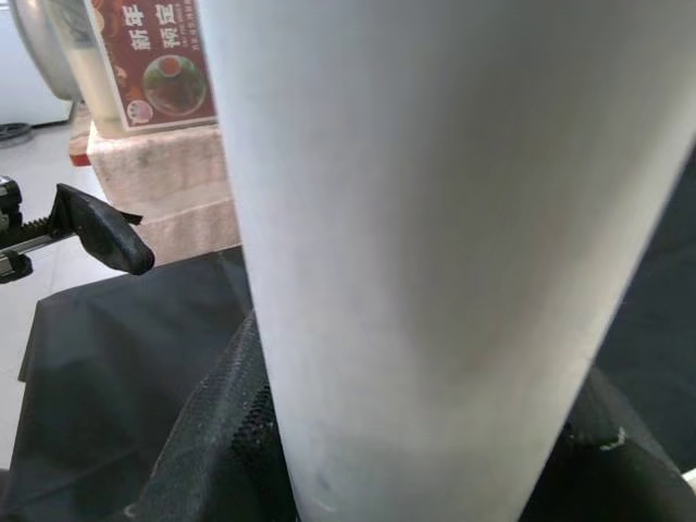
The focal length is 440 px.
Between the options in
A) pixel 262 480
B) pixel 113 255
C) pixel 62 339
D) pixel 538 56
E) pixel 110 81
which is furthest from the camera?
pixel 110 81

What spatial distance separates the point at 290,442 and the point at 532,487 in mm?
35

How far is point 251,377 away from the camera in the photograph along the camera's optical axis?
2.56 inches

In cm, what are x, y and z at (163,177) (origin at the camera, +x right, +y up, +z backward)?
(-35.5, 15.3, -81.6)

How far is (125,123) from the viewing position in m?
0.737

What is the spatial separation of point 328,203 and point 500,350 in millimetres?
28

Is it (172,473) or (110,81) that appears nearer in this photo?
(172,473)

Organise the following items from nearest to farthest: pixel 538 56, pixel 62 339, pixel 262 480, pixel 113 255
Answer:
1. pixel 538 56
2. pixel 262 480
3. pixel 113 255
4. pixel 62 339

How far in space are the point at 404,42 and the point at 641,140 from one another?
0.024 meters

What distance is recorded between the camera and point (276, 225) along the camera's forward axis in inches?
2.02

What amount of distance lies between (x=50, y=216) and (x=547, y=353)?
0.908 ft

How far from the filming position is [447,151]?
0.137 feet

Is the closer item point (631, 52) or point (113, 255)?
point (631, 52)

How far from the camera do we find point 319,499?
63mm

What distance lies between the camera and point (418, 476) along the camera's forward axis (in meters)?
0.059

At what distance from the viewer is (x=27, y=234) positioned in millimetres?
242

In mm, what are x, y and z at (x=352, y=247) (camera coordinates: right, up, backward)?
(0, 1, -49)

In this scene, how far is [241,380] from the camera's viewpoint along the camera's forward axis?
6.5 cm

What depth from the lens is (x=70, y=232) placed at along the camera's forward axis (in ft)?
0.818

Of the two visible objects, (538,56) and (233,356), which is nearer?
(538,56)

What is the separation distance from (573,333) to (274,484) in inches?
1.79

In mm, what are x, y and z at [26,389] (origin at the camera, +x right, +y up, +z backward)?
(-237, -94, -315)

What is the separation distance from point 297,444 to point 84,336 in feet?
1.201
